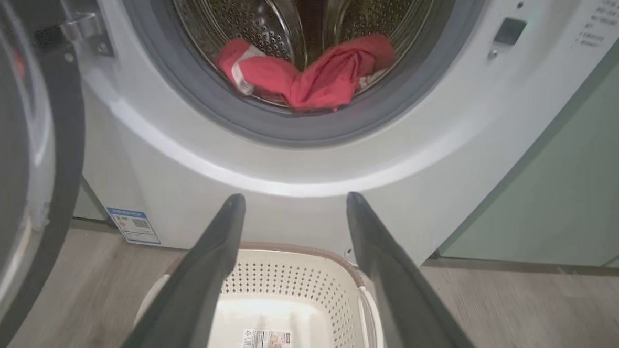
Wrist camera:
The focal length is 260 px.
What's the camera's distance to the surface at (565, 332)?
537 mm

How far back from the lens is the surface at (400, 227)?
448 mm

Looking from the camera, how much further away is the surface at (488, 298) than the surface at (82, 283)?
93 mm

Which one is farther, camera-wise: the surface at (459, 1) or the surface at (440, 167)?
The surface at (440, 167)

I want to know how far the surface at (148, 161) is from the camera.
361 mm

